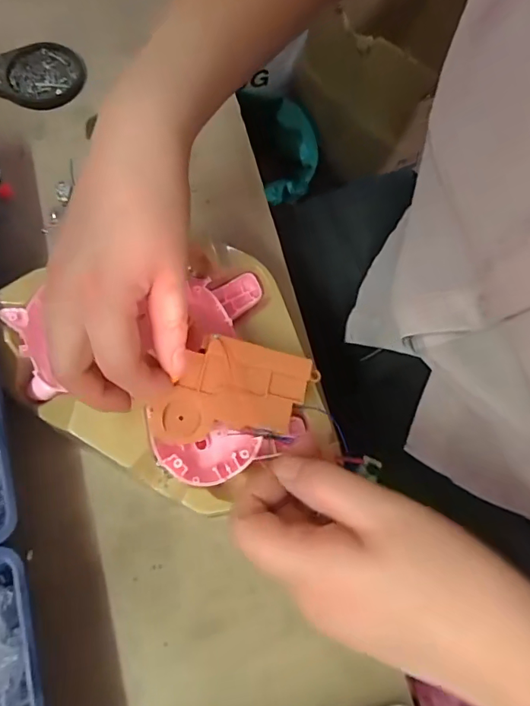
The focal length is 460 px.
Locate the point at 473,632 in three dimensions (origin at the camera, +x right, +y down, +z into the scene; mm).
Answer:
(68, 93, 183)

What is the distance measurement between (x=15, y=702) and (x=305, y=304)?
0.33 m

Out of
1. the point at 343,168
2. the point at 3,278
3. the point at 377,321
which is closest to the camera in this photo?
the point at 3,278

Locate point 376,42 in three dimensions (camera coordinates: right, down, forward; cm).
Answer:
(17.3, -49.3, 71.0)

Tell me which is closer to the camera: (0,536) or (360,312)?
(0,536)

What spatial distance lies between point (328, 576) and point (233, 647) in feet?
0.45

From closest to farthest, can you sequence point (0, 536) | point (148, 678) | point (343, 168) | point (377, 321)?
1. point (0, 536)
2. point (148, 678)
3. point (377, 321)
4. point (343, 168)

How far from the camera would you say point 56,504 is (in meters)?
0.29

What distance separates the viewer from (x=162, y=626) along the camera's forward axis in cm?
28.2

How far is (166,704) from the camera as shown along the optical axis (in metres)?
0.27

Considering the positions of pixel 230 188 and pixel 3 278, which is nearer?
pixel 3 278

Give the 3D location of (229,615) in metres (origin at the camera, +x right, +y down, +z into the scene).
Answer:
(-0.024, 0.152, 0.295)

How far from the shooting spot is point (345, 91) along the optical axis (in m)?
0.76

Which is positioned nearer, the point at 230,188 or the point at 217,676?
the point at 217,676

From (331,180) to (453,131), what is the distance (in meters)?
0.62

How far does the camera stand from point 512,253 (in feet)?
0.71

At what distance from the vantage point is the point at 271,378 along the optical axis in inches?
10.21

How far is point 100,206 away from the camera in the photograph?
0.19 meters

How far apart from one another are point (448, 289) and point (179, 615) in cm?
24.4

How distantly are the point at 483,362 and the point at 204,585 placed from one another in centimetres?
20.8

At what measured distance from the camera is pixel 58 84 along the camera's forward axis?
35.5 centimetres

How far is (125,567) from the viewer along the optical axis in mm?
286

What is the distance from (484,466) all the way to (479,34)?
25.3cm
